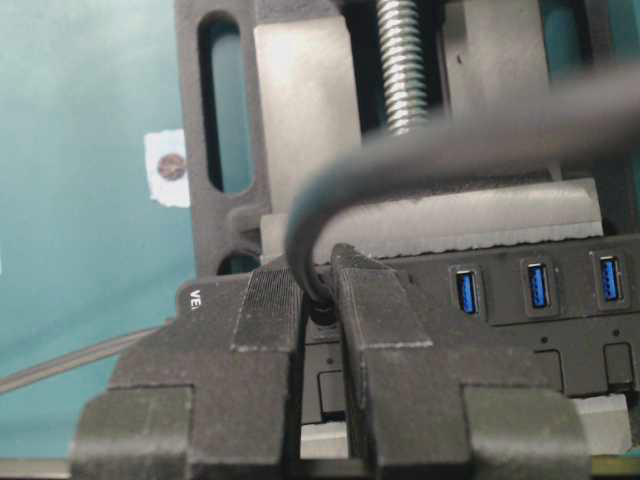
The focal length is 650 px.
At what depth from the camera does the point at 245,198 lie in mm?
240

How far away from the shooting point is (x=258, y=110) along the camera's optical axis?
0.778 feet

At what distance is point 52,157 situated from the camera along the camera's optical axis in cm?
25.5

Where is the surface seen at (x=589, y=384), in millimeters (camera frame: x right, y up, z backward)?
(78, -39, -186)

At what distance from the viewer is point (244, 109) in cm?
25.4

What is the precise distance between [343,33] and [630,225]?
12.3cm

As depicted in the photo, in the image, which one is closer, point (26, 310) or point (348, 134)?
point (348, 134)

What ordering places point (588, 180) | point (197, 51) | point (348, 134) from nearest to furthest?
point (588, 180) < point (348, 134) < point (197, 51)

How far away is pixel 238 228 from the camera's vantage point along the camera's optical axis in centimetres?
23.7

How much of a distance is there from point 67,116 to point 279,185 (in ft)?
0.321

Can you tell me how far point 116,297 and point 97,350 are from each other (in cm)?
4.8

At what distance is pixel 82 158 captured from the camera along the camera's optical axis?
254 mm

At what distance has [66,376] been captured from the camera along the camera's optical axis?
250 millimetres

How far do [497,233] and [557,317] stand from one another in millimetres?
30

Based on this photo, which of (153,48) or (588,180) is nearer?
(588,180)

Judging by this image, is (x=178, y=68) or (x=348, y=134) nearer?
(x=348, y=134)

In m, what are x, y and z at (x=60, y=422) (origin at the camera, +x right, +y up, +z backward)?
(-0.098, -0.067, -0.249)

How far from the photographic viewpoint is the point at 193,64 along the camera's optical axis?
246 millimetres

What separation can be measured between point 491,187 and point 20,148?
18.1cm

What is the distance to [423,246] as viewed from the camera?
7.55 inches

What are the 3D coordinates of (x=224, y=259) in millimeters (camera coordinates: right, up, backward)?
(-34, -4, -238)

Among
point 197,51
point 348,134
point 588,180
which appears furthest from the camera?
point 197,51

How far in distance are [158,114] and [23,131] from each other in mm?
54
